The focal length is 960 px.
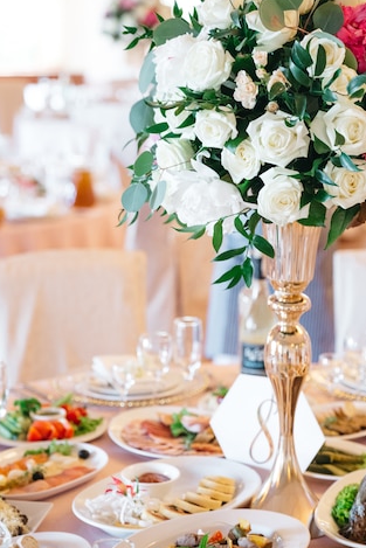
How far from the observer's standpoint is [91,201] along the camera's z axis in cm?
455

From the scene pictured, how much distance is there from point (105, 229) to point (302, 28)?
2994 millimetres

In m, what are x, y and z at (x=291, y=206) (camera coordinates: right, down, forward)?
(0.16, -0.10, 1.41)

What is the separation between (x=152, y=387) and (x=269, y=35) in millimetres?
1124

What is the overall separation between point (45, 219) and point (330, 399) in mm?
2255

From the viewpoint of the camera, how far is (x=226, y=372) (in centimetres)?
249

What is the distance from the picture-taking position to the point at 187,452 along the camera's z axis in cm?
196

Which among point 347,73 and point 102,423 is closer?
point 347,73

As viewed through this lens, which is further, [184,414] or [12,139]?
[12,139]

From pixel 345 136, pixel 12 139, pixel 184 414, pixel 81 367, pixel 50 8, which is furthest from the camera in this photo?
pixel 50 8

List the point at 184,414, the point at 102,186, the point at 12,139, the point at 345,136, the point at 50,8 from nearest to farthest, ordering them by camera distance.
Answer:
the point at 345,136 → the point at 184,414 → the point at 102,186 → the point at 12,139 → the point at 50,8

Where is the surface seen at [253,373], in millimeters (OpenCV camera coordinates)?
(155, 219, 2126)

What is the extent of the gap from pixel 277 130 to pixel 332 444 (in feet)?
2.59

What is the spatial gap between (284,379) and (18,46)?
1409 centimetres

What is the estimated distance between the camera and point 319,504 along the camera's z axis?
1.61 metres

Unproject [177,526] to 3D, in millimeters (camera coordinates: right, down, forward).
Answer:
(-9, 390, 1497)

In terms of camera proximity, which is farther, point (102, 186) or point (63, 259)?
point (102, 186)

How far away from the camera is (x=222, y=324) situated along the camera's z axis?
3.83 m

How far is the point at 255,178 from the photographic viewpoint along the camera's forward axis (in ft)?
4.85

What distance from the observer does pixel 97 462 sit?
1.93m

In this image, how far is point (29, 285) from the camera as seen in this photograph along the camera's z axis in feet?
9.34

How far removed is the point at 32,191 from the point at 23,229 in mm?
684

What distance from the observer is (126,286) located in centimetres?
290
